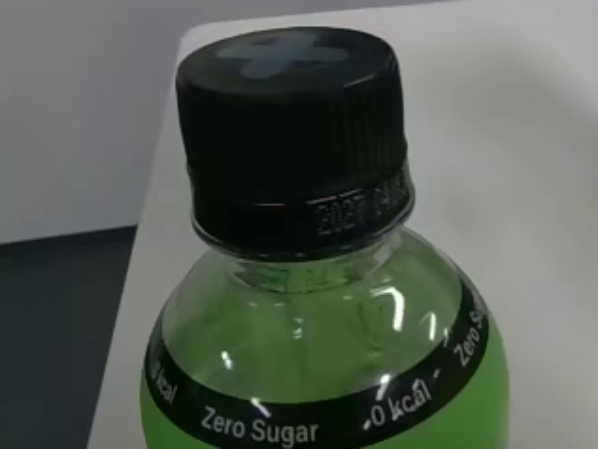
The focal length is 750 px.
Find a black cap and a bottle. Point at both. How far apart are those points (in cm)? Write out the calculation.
Black cap: at (282, 142), depth ≈ 9.0 cm
Bottle: at (327, 432), depth ≈ 10.1 cm
Difference across the image ≈ 3.8 cm
Depth difference = 10.1 − 9.0 = 1.1 cm
Straight-line distance = √(difference across the image² + depth difference²) = √(3.8² + 1.1²) = 4.0 cm
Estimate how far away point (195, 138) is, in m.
0.095
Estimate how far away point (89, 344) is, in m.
1.607
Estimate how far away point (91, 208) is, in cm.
185.6
